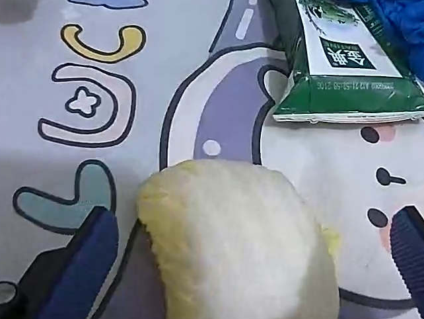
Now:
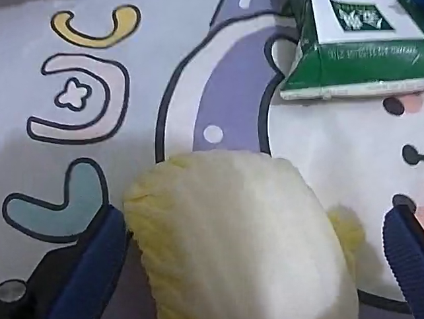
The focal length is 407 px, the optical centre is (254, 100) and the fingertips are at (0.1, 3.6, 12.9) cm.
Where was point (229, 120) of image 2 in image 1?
[226, 136]
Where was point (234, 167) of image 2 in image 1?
[238, 174]
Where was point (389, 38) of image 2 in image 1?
[370, 74]
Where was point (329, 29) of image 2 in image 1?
[319, 63]
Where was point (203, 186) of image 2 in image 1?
[212, 188]
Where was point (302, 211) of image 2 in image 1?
[297, 217]
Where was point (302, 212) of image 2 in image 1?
[297, 218]
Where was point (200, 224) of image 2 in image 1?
[209, 220]
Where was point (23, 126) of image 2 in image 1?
[34, 126]
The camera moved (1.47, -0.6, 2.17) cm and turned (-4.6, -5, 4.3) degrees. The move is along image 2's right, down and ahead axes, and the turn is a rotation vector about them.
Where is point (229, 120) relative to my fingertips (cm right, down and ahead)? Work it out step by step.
In image 1: (226, 136)
Lens distortion: small
With the camera's turn undone = (226, 136) rotated by (4.6, 5, -4.3) degrees = (263, 104)
Shift in x = 263 - 229 = 34 px
Pixels from centre = 263 - 254 = 9 px
Depth = (focal length * move right - pixels from centre * move ahead) / shift = (407 * 1.47 - 9 * 2.17) / 34 = (598.29 - 19.53) / 34 = 578.76 / 34 = 17.0 cm
Right of the camera = (x - centre x) * depth / focal length = (229 - 254) * 17.0 / 407 = -1.0 cm
Down from the camera = (y - centre y) * depth / focal length = (120 - 100) * 17.0 / 407 = 0.8 cm
Offset = (right, down, depth) - fingertips = (-1.0, 0.8, 17.0) - (0.1, 3.6, 12.9) = (-1.1, -2.8, 4.1) cm
If I closed now, would that point be between the fingertips? no
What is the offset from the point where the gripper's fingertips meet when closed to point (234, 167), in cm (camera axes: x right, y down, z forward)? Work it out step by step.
In image 1: (238, 174)
Lens distortion: small
With the camera's turn undone = (238, 174) rotated by (4.6, 5, -4.3) degrees = (278, 140)
Shift in x = 278 - 234 = 44 px
Pixels from centre = 278 - 254 = 24 px
Depth = (focal length * move right - pixels from centre * move ahead) / shift = (407 * 1.47 - 24 * 2.17) / 44 = (598.29 - 52.08) / 44 = 546.21 / 44 = 12.4 cm
Right of the camera = (x - centre x) * depth / focal length = (234 - 254) * 12.4 / 407 = -0.6 cm
Down from the camera = (y - centre y) * depth / focal length = (167 - 100) * 12.4 / 407 = 2.0 cm
Offset = (right, down, depth) - fingertips = (-0.6, 2.0, 12.4) - (0.1, 3.6, 12.9) = (-0.7, -1.6, -0.5) cm
If I closed now, would that point be between the fingertips? maybe
